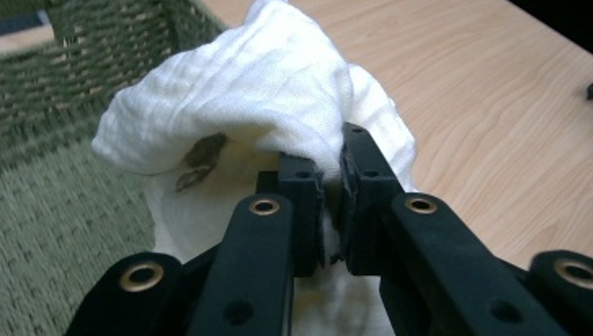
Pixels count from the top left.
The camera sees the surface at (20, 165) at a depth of 0.282 m.
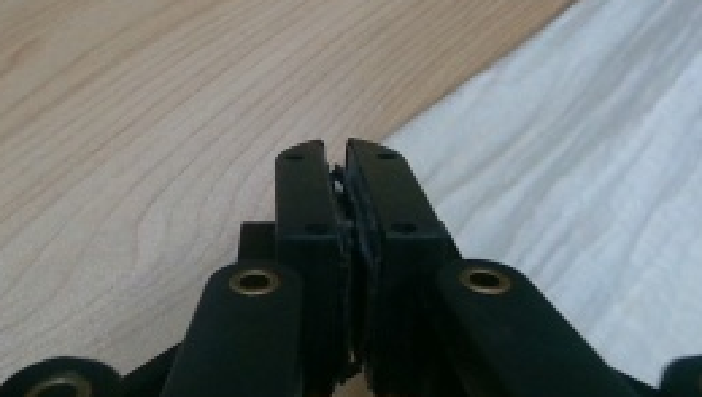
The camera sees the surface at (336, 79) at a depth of 0.183 m.
